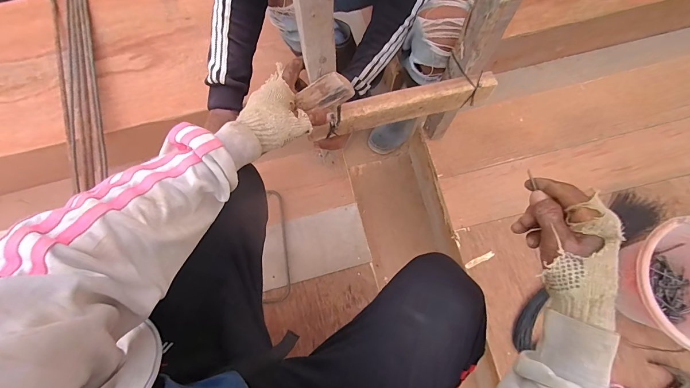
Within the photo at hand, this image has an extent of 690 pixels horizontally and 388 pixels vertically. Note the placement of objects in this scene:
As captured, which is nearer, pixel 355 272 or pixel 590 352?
pixel 590 352

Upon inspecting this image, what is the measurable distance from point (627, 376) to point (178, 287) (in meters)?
0.90

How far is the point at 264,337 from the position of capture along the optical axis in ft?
1.60

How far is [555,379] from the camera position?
11.71 inches

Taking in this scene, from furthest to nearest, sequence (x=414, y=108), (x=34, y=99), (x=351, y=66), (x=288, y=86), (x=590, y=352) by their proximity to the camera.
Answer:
(x=34, y=99) > (x=351, y=66) > (x=414, y=108) > (x=288, y=86) > (x=590, y=352)

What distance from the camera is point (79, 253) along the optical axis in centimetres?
26.5

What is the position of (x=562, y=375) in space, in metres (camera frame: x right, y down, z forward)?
(0.205, 0.171, 0.303)

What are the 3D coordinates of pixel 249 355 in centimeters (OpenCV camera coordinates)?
(-12.9, 21.8, 43.3)

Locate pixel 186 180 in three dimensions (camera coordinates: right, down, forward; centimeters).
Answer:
(-16.7, -1.4, 34.0)

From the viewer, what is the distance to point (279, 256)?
2.446 ft

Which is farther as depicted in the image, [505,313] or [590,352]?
[505,313]

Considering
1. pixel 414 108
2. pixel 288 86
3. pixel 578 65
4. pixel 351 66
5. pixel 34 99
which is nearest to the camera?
pixel 288 86

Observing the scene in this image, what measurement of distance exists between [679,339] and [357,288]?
1.861 ft

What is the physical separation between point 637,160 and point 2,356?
1098 mm

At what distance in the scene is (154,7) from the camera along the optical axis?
0.94 metres

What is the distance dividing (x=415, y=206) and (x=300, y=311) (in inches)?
17.86

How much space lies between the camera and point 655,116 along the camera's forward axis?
0.79 m

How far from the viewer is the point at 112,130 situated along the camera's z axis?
83.5 centimetres

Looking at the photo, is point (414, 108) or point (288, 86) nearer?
point (288, 86)

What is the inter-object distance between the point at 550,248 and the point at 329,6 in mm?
329

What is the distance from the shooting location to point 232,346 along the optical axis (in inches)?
16.90

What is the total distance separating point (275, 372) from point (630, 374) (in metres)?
0.76

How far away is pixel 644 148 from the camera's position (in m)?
0.79
